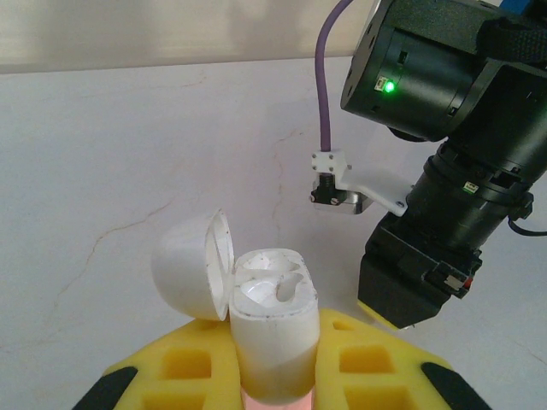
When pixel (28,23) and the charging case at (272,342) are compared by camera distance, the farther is pixel (28,23).
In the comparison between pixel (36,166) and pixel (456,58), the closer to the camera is pixel (456,58).
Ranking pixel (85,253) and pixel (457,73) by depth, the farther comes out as pixel (85,253).
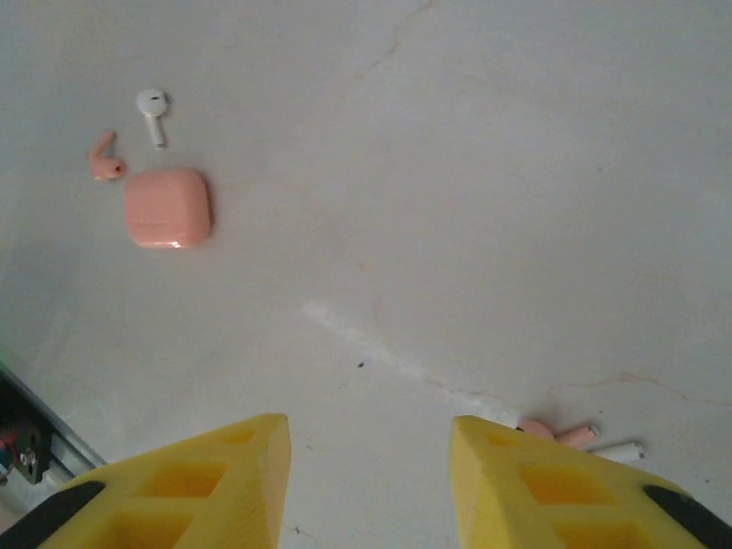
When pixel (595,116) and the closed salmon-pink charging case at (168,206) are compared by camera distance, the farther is the closed salmon-pink charging case at (168,206).
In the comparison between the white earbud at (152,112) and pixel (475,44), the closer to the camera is pixel (475,44).
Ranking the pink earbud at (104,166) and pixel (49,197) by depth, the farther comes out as pixel (49,197).
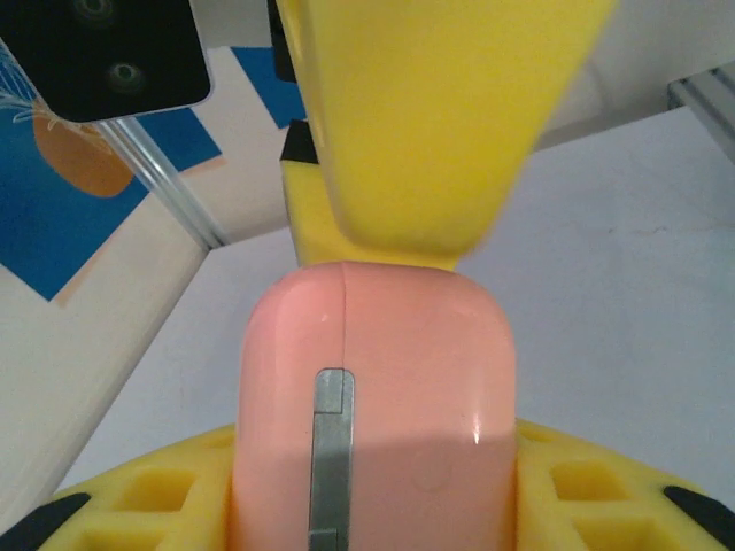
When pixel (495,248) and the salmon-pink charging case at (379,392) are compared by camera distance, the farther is pixel (495,248).
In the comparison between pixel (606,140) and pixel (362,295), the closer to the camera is pixel (362,295).
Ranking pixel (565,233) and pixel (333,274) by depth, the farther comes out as pixel (565,233).
